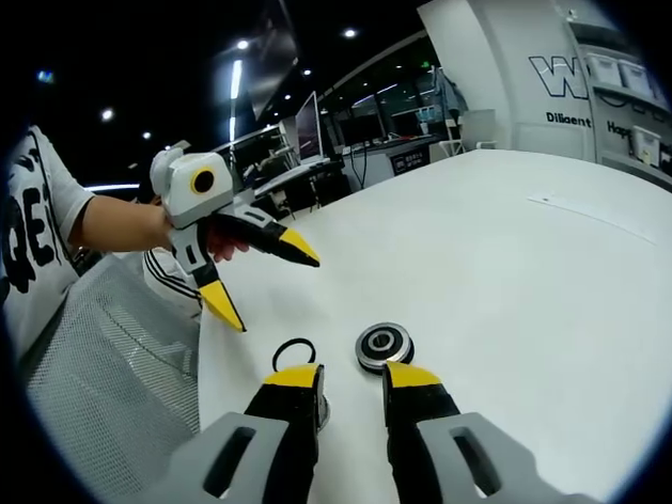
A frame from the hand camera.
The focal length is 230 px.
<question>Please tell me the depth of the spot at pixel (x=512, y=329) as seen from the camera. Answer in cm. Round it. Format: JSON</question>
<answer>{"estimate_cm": 13}</answer>
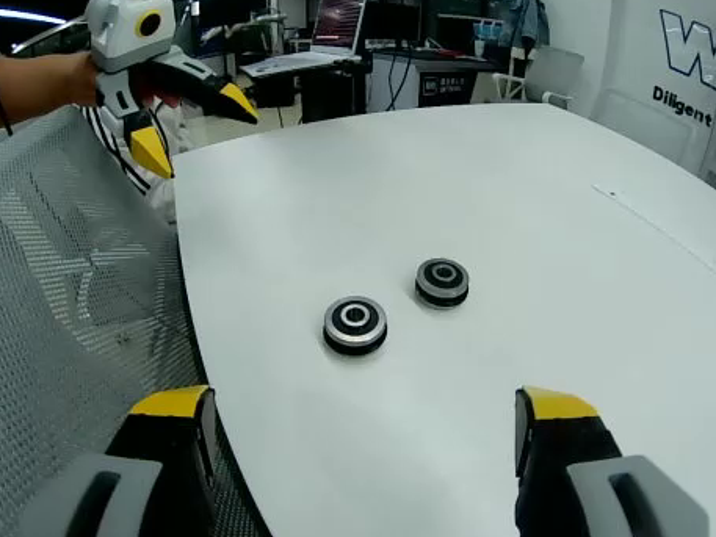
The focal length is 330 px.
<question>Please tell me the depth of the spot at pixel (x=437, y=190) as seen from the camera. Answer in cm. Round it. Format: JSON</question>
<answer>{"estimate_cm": 41}</answer>
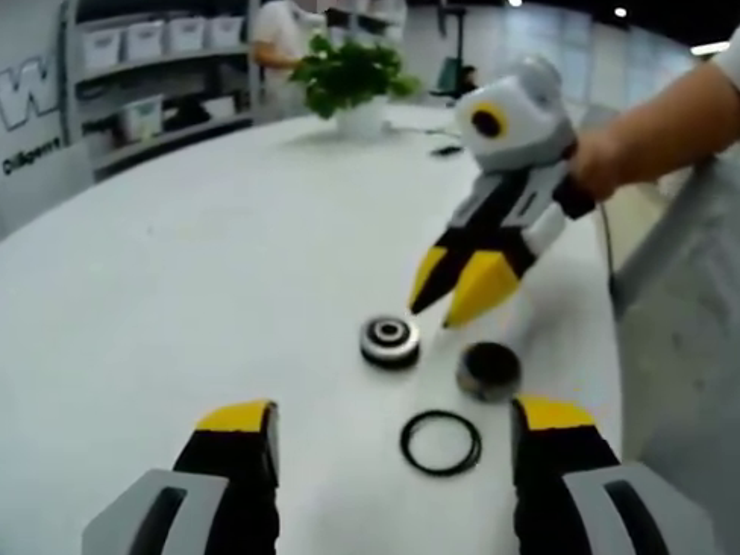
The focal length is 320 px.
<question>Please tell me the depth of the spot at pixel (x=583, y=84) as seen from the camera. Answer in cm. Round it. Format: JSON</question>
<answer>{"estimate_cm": 343}</answer>
